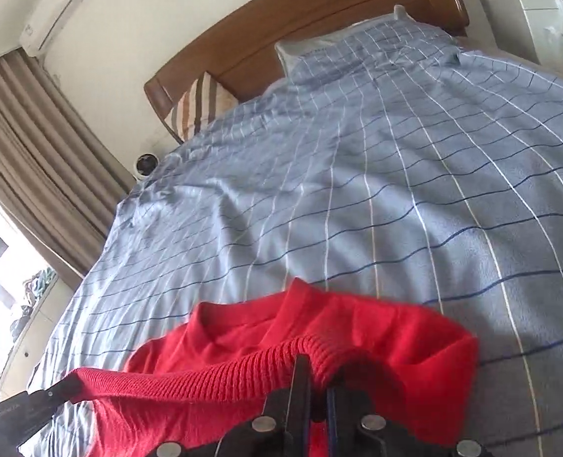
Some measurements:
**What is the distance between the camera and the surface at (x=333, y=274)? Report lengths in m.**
0.265 m

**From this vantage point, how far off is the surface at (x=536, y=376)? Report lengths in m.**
0.111 m

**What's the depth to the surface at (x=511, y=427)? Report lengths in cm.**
10.0 cm

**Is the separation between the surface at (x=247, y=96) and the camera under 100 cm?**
Nope

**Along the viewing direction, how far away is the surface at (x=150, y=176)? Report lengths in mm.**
1232 mm

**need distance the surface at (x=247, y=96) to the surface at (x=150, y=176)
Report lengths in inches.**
28.2 in

